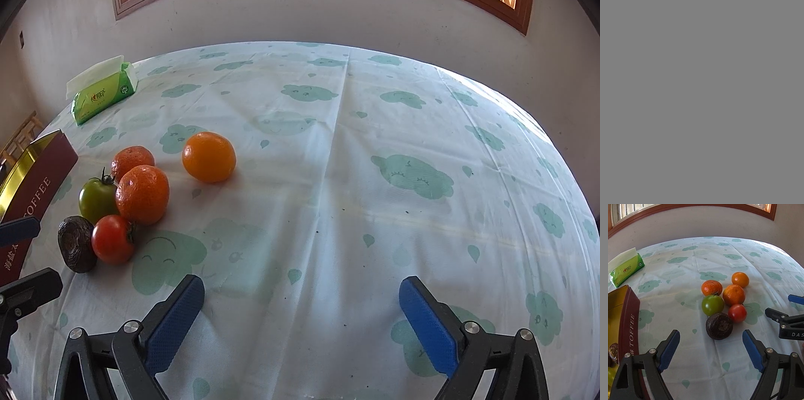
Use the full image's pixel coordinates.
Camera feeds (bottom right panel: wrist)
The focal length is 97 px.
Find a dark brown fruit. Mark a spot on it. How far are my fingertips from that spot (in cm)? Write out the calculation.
Where the fingertips would meet: pixel (711, 330), depth ≈ 13.1 cm
Dark brown fruit: pixel (719, 326), depth ≈ 12.9 cm
Ahead = object depth − fingertip depth = 12.9 − 13.1 = -0.2 cm
Right of the fingertips ≈ 1.1 cm
Down from the fingertips ≈ -0.6 cm
Straight-line distance = √(ahead² + right² + down²) = √((-0.2)² + 1.1² + (-0.6)²) = 1.3 cm
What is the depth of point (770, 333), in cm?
15.0
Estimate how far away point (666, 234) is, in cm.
52.6
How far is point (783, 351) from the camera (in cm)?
12.7
